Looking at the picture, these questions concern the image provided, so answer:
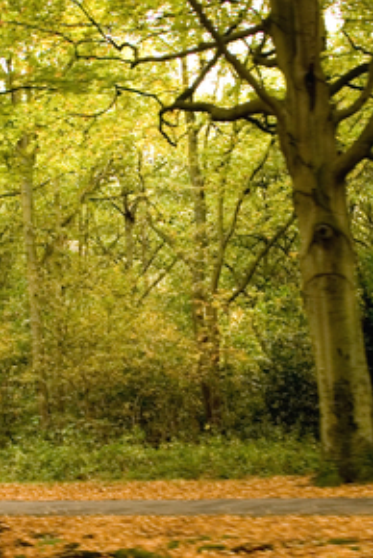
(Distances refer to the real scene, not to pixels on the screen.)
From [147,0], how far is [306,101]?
372cm

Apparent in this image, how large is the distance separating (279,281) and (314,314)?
11873 mm

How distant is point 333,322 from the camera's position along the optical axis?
14.1m

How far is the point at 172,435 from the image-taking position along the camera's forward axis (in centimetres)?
2399

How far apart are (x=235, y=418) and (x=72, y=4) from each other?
10.6m

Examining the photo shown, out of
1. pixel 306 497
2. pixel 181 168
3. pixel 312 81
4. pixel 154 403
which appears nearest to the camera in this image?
pixel 306 497

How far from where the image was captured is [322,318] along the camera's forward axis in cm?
1416

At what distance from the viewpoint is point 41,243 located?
30719 mm

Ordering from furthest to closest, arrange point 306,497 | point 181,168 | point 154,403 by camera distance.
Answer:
1. point 181,168
2. point 154,403
3. point 306,497

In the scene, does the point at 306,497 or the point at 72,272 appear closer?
the point at 306,497

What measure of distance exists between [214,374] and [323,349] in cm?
932

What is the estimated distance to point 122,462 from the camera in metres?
19.6

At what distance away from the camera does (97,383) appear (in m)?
23.2

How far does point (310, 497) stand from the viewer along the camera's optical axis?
12.6 metres

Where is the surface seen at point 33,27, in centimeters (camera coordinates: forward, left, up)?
(1630, 258, 420)

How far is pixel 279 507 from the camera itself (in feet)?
39.2

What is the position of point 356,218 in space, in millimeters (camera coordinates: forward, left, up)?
(32310, -5767, 2010)

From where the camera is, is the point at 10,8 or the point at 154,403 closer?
the point at 10,8

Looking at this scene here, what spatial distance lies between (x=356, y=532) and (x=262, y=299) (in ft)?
48.4

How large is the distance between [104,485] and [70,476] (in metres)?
2.37

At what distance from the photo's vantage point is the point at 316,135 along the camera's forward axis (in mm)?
15007

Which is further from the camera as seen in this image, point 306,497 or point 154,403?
point 154,403

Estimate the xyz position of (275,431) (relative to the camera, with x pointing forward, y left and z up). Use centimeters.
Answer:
(2107, -202, -346)
